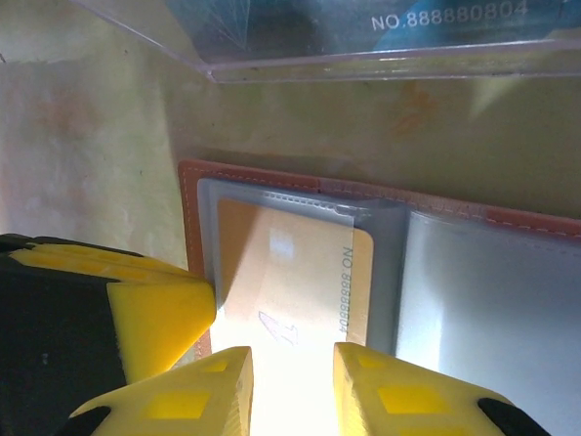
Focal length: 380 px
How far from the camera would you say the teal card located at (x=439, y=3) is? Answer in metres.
Close to 0.069 m.
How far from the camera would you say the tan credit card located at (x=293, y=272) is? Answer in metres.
Close to 0.107 m.
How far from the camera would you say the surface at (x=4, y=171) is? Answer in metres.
Close to 0.260 m.
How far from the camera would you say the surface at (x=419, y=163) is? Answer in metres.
Close to 0.091 m.
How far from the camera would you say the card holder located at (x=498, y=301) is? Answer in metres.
Close to 0.078 m.
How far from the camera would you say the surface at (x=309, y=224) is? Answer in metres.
Close to 0.099 m.
